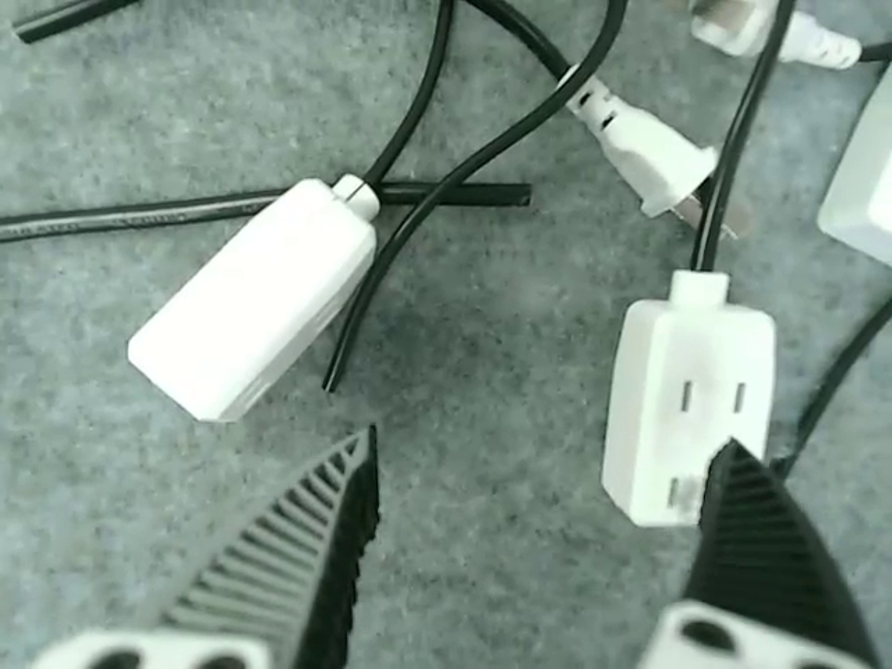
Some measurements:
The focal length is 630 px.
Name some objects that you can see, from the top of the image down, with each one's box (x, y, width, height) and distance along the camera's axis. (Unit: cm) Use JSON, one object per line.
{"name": "black cable", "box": [690, 0, 106, 272], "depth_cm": 13.9}
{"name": "black cable", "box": [364, 0, 92, 188], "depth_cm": 14.2}
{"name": "black cable", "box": [466, 0, 104, 79], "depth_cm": 14.5}
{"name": "white power plug", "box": [691, 0, 172, 70], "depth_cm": 13.9}
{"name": "black cable", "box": [860, 42, 32, 21], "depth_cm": 15.7}
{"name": "white extension cord outlet", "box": [818, 67, 74, 199], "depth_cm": 14.6}
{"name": "white power plug", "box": [567, 77, 151, 140], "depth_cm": 13.7}
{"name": "white power plug", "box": [128, 176, 251, 246], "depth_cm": 11.5}
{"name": "black cable", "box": [0, 181, 532, 63], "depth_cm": 13.7}
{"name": "white power plug", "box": [602, 270, 174, 257], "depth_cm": 13.4}
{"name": "black cable", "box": [772, 298, 120, 181], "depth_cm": 16.0}

